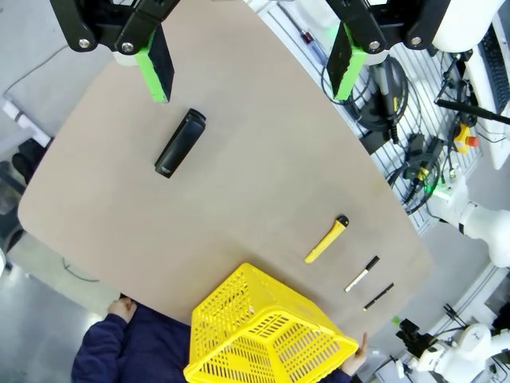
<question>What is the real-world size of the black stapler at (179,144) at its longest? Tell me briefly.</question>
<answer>About 4.5 inches.</answer>
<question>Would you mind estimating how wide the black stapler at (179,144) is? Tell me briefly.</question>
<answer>Close to 1.3 inches.</answer>
